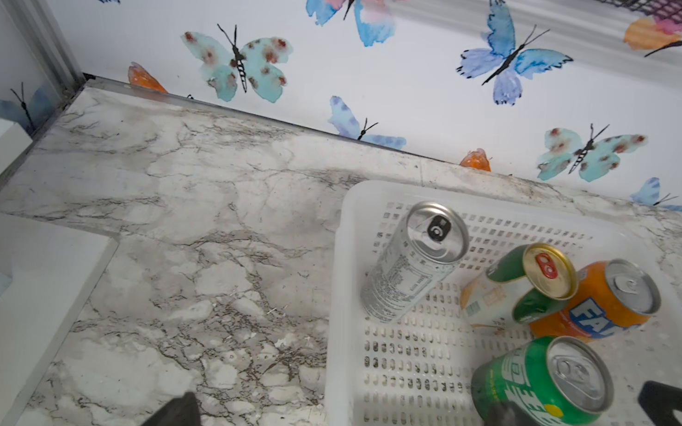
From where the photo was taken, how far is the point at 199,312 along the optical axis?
319 mm

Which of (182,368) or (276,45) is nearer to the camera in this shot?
(182,368)

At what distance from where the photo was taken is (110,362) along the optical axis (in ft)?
0.922

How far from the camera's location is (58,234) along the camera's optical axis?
0.325 metres

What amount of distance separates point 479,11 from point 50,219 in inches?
21.29

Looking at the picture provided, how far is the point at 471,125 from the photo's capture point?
1.602ft

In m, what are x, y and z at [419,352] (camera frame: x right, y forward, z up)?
(0.086, 0.333, -0.145)

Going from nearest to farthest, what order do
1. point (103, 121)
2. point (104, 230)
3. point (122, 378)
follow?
point (122, 378) → point (104, 230) → point (103, 121)

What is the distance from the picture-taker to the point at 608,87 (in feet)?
1.412

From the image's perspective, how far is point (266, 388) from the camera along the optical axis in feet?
0.955

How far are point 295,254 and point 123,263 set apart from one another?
186 millimetres

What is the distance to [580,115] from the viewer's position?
1.505 feet

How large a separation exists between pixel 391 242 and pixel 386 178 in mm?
228

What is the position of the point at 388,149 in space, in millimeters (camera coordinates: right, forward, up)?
(80, 533, 98)

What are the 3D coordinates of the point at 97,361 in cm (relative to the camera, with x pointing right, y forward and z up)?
(-22.6, 27.9, -13.0)

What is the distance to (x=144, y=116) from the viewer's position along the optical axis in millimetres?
456

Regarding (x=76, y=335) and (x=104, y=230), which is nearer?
(x=76, y=335)

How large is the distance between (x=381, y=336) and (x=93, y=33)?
545mm

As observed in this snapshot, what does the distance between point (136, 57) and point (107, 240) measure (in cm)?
28.3

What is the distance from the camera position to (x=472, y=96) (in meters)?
0.457

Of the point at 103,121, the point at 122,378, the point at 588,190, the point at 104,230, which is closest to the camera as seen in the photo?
the point at 122,378

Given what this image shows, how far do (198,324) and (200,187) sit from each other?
0.553 feet

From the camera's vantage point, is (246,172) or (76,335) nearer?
(76,335)
